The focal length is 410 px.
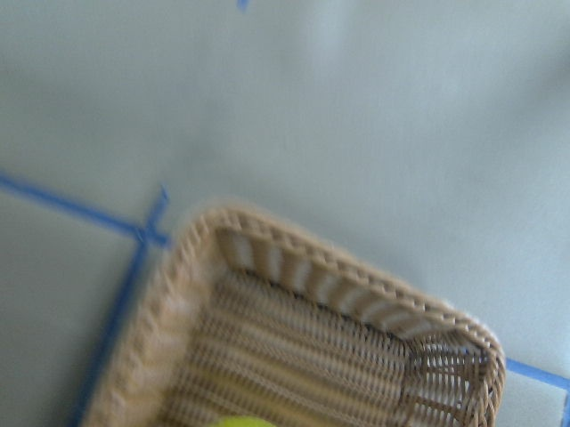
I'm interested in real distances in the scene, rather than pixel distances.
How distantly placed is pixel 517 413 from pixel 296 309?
8.81 inches

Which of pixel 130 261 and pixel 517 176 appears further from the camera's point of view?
pixel 517 176

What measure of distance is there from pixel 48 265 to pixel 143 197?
8.2 cm

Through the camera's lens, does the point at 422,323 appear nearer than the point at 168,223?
Yes

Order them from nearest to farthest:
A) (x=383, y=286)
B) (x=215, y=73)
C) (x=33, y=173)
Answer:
(x=383, y=286), (x=33, y=173), (x=215, y=73)

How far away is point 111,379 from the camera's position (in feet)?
0.808

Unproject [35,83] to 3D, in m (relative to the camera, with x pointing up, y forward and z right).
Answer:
(0.104, 0.321, -0.195)

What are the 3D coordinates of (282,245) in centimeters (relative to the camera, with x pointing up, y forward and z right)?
(-2.0, 27.7, -0.2)

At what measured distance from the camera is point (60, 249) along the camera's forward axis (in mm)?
301

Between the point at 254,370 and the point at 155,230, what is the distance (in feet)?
0.432

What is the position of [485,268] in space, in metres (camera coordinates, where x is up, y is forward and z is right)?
(-0.048, 0.377, 0.182)

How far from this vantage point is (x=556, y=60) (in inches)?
16.57

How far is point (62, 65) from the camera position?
12.87 inches

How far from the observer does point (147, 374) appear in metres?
0.260

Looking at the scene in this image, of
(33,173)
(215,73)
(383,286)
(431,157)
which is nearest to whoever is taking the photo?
(383,286)

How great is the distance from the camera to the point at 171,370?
11.74 inches

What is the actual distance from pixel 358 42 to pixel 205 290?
0.260m

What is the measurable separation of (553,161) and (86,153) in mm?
425

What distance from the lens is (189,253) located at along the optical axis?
0.859 ft

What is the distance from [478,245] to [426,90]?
5.99 inches

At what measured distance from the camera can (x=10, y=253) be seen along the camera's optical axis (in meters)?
0.294

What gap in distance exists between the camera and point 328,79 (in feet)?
1.212

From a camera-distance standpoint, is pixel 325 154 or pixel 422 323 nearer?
pixel 422 323
